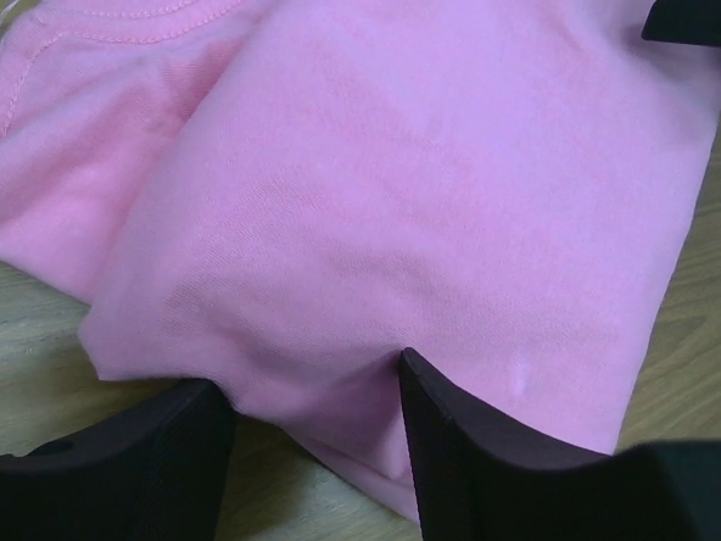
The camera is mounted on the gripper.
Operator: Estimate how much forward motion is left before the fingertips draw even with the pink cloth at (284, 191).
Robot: Around 3.0 centimetres.
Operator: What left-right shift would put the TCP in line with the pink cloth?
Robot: 0.9 centimetres left.
